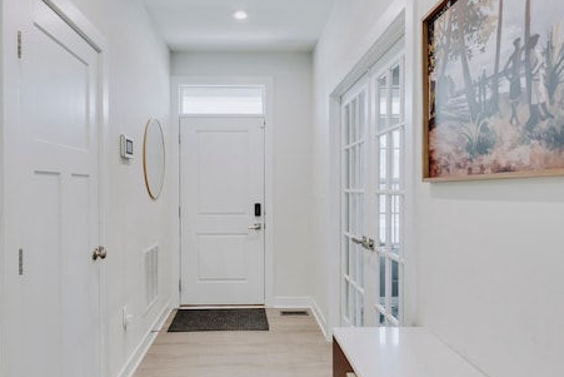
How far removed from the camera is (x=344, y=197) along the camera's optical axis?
3190mm

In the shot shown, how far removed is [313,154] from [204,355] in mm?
2128

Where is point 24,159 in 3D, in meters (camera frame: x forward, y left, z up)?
(1.37, 0.89, 0.10)

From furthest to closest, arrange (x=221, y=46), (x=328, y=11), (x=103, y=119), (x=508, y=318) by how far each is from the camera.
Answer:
1. (x=221, y=46)
2. (x=328, y=11)
3. (x=103, y=119)
4. (x=508, y=318)

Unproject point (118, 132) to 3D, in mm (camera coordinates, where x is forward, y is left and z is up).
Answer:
(2385, 971, 332)

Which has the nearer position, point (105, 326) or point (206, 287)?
point (105, 326)

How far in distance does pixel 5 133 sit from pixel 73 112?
60 cm

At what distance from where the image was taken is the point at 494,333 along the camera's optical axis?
1.12 m

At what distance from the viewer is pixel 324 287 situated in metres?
3.54

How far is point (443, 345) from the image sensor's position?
1.36m

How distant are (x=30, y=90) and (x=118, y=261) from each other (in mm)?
1242

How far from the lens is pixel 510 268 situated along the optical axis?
3.47 ft

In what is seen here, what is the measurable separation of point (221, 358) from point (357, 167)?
5.40 feet

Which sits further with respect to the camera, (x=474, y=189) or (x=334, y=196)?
(x=334, y=196)

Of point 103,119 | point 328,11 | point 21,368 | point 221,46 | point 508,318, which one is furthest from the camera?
point 221,46

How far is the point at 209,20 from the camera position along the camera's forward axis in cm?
336

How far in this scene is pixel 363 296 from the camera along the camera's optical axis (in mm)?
2570

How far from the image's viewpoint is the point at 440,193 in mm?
1428

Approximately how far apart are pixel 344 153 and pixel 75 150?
1.95 meters

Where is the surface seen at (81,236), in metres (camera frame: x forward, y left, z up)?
(1.90, 0.95, -0.23)

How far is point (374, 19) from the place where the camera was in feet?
7.11

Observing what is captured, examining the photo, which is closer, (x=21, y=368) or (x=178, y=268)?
(x=21, y=368)

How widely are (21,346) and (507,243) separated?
5.03ft
